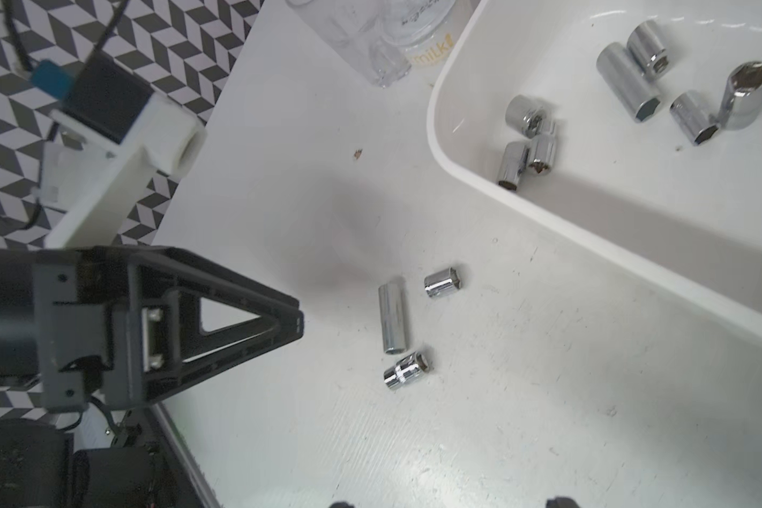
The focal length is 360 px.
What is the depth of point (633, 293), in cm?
19.3
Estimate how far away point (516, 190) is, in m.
0.237
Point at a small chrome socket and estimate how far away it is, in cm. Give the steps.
Position in the image: (649, 48)
Edges: (636, 27), (665, 71)
Apparent size = sqrt((665 - 636)**2 + (71 - 27)**2) = 53 px
True size ~ 3.0 cm
Distance from the camera = focal length * true size / apparent size = 360 * 3.0 / 53 = 20.4 cm
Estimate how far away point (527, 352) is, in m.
0.215
